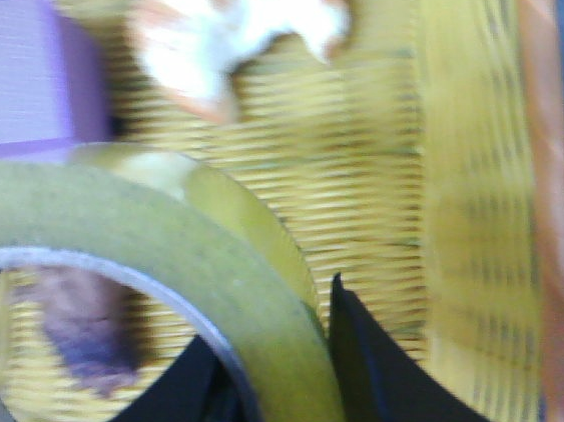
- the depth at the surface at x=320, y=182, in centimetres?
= 24.3
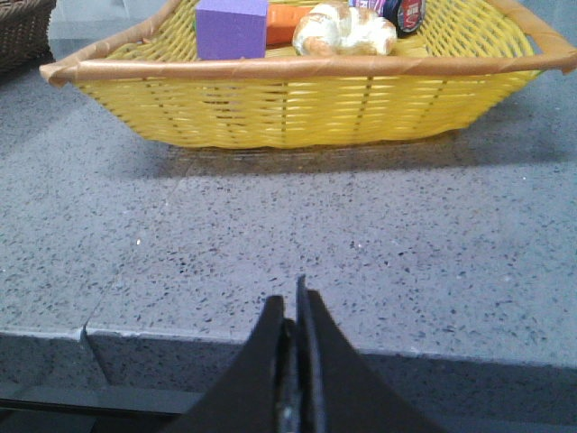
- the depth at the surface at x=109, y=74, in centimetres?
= 23.7
